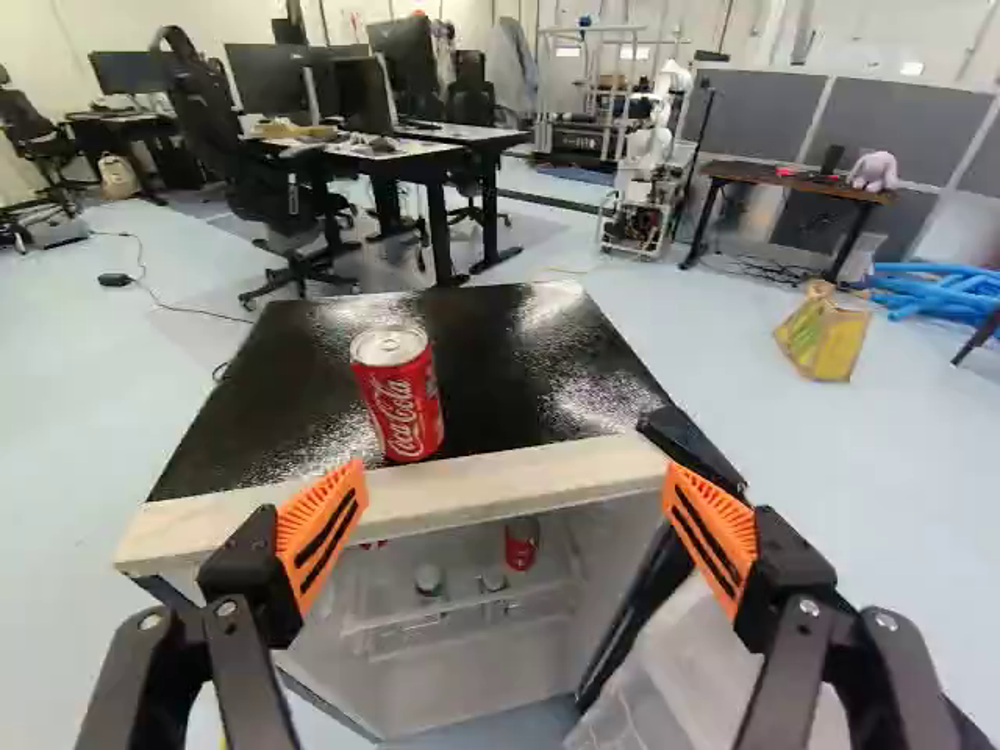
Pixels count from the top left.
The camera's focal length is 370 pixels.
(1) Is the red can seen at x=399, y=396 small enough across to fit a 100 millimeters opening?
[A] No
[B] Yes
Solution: B
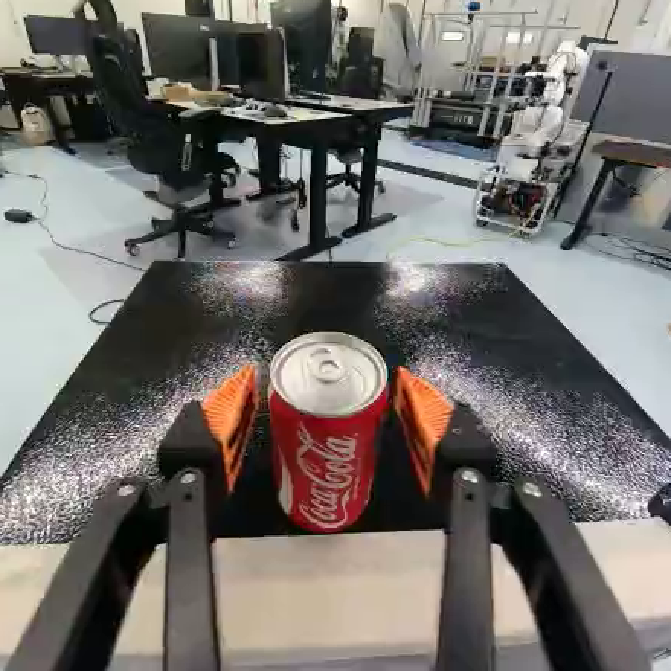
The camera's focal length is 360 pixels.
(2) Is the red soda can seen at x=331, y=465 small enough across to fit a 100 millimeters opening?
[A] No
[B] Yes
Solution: B
